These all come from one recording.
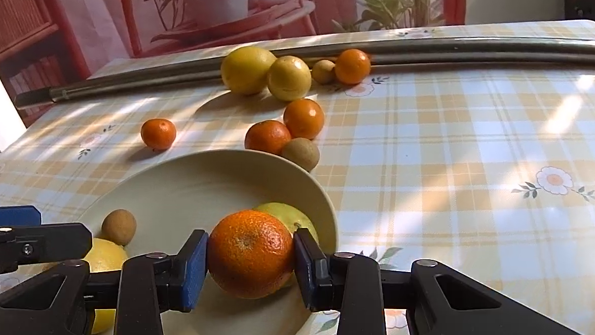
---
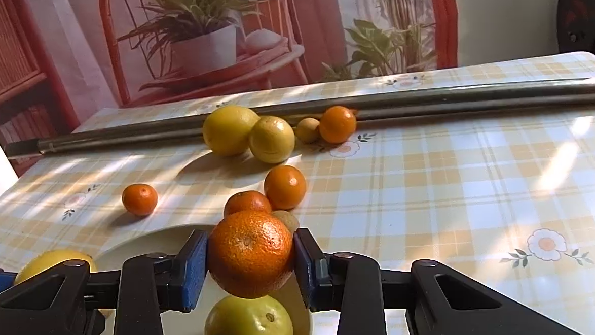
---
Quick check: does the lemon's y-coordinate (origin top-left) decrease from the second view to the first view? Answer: yes
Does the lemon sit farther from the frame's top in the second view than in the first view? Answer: yes
